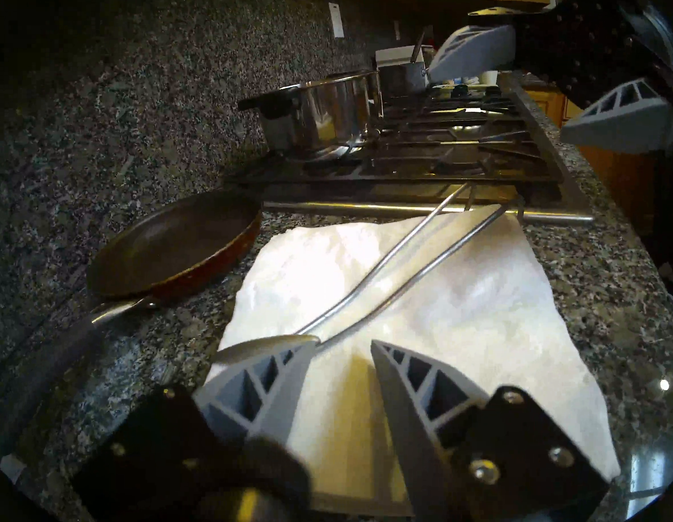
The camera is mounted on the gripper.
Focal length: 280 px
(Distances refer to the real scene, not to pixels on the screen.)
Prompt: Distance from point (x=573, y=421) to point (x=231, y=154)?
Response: Somewhere around 60.8 centimetres.

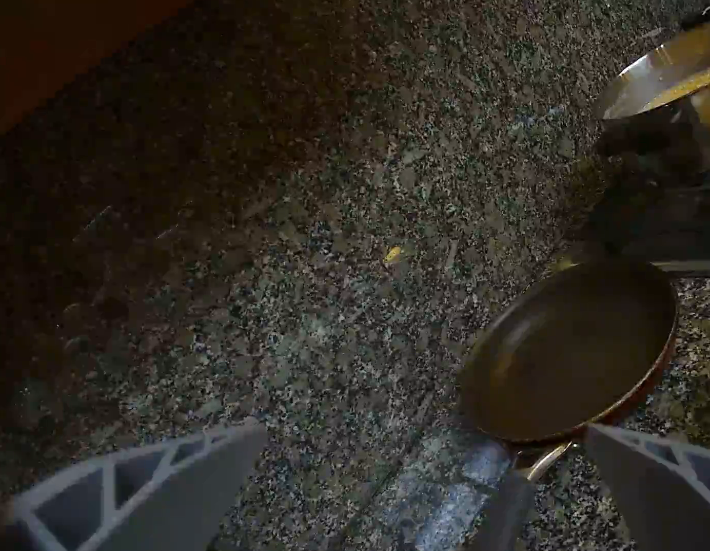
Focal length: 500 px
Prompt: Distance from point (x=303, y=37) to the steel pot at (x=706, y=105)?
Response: Somewhere around 37.4 centimetres.

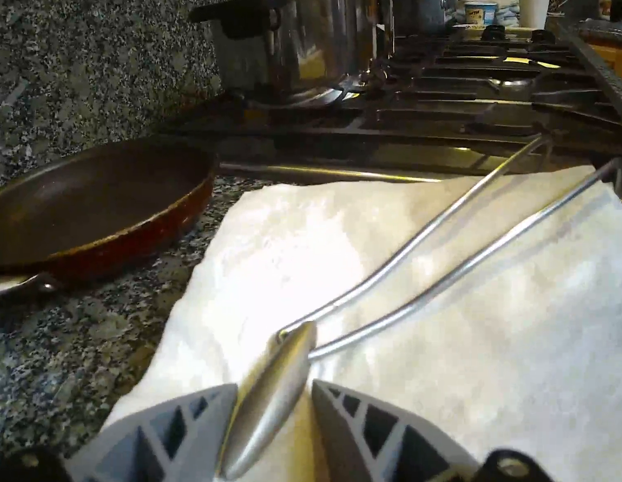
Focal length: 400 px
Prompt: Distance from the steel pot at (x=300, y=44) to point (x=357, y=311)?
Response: Somewhere around 31.3 centimetres.

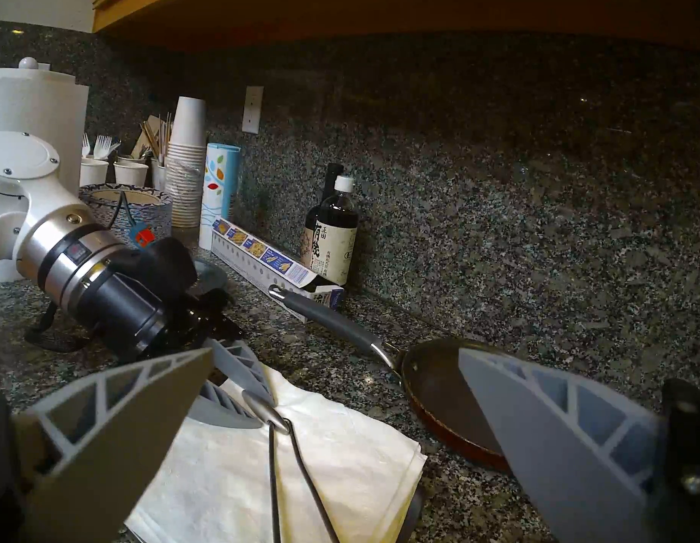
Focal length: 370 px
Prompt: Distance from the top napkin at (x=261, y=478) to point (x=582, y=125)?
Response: Somewhere around 51.0 centimetres.

